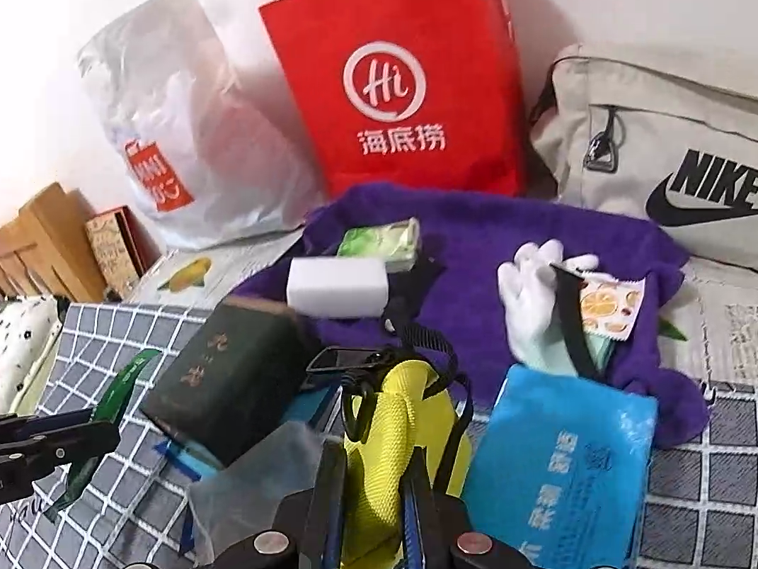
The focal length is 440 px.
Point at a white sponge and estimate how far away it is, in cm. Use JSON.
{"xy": [325, 285], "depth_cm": 34.2}
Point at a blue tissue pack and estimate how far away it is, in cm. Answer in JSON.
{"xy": [558, 471], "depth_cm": 18.2}
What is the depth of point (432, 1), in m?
0.29
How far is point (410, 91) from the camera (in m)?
0.37
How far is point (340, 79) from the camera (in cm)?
38.2
